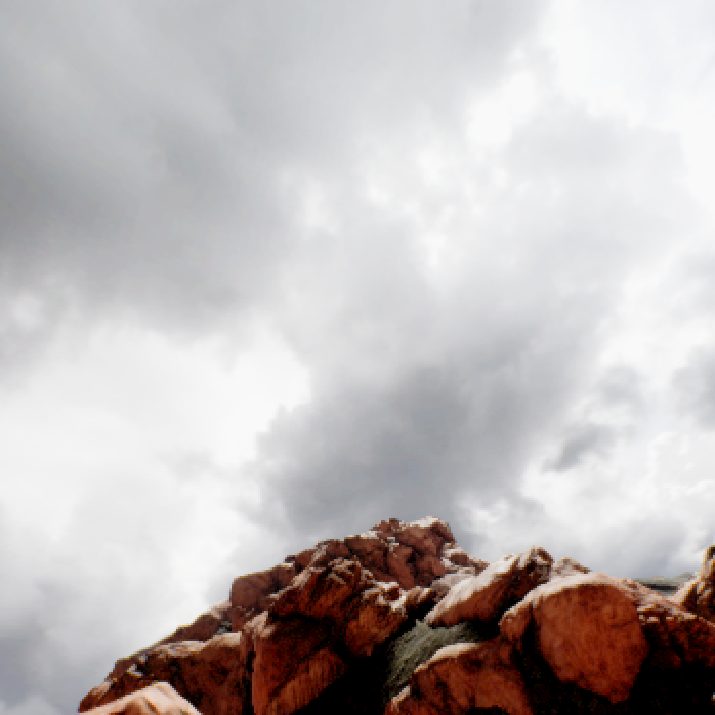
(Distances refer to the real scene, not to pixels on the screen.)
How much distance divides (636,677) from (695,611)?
4577cm

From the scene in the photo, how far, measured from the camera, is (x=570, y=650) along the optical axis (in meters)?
26.4

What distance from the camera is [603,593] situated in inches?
1068

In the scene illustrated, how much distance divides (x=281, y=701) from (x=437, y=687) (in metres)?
17.1

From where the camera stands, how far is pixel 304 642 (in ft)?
147

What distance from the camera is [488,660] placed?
1169 inches

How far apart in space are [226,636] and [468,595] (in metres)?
34.9

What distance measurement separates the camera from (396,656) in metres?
37.8

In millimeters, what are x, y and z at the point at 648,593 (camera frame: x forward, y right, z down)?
(32940, 15467, 12767)

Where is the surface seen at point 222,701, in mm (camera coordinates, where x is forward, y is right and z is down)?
(53609, -11714, 30352)

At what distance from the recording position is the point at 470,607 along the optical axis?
3399cm

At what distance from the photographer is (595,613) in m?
26.5

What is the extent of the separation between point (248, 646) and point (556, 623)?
3204 centimetres

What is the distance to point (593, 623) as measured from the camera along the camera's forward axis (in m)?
26.3

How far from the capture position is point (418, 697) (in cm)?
3054

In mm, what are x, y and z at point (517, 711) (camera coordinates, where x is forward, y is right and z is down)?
(26785, 7066, 15808)

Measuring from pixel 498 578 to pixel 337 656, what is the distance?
1533 cm

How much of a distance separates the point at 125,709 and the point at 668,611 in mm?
27437
